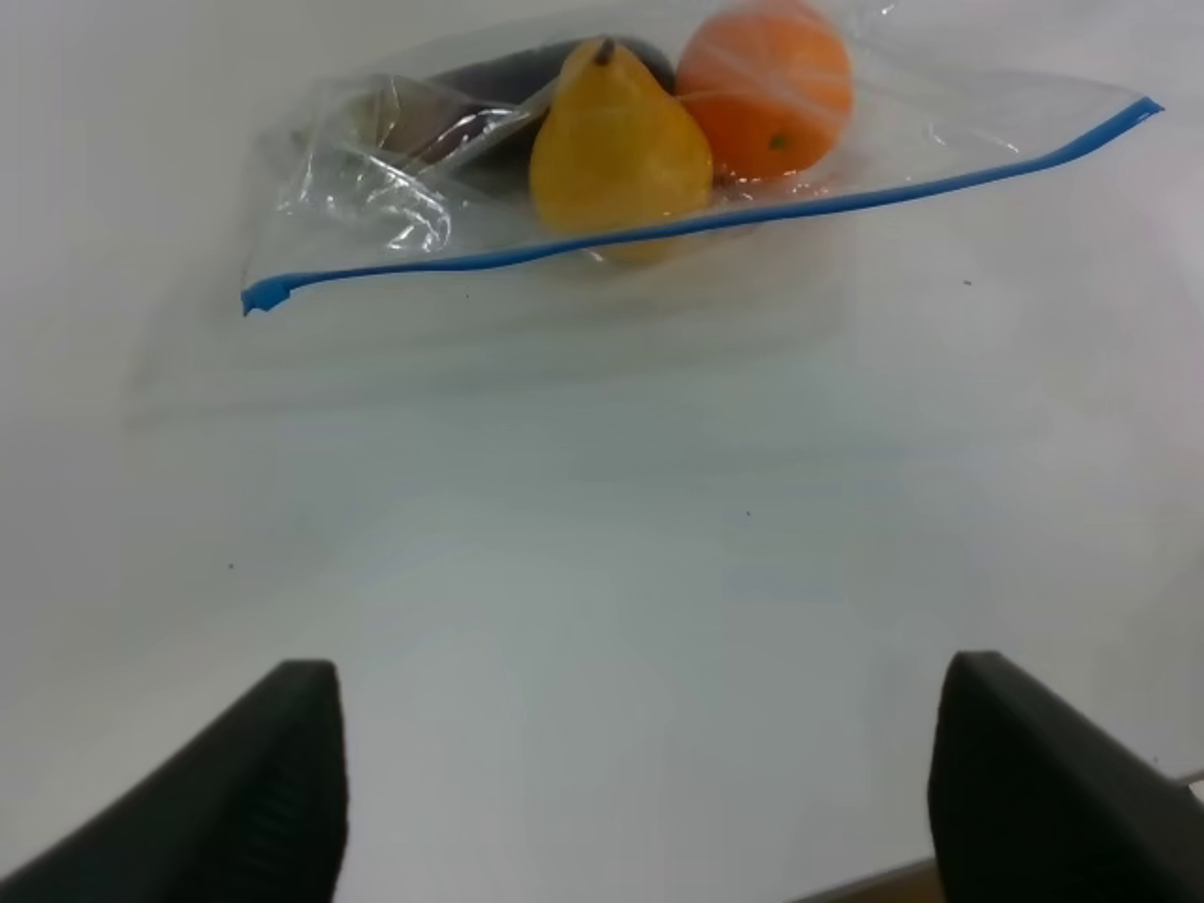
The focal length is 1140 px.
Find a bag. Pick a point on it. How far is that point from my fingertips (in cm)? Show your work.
Where the fingertips would meet: at (644, 736), depth ≈ 12.4 cm
Bag: at (621, 158), depth ≈ 44.4 cm
Ahead = object depth - fingertip depth = 44.4 - 12.4 = 32.0 cm
Right of the fingertips ≈ 0.0 cm
Down from the fingertips ≈ -14.7 cm
Distance = sqrt(ahead^2 + right^2 + down^2) = sqrt(32.0^2 + 0.0^2 + (-14.7)^2) = 35.2 cm
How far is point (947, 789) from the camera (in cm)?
11.9
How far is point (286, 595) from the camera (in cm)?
39.7
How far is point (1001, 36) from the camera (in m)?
0.597
